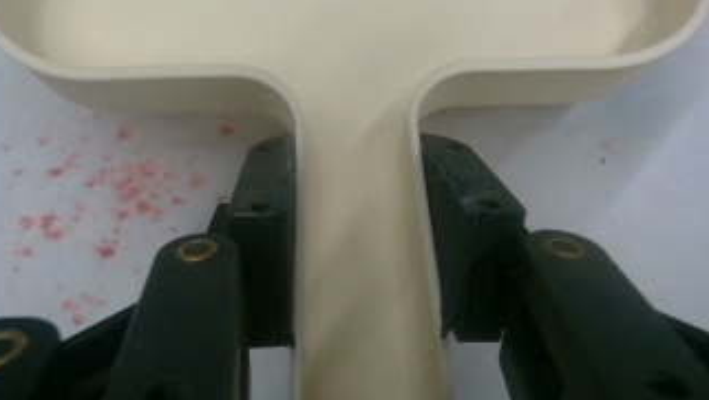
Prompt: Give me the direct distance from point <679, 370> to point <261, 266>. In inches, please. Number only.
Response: 1.9

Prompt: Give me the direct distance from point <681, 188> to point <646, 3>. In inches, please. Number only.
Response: 2.1

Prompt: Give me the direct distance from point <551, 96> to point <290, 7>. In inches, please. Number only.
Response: 2.9

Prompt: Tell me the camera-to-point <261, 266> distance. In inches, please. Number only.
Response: 2.6

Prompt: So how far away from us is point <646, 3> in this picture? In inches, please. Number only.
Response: 4.9

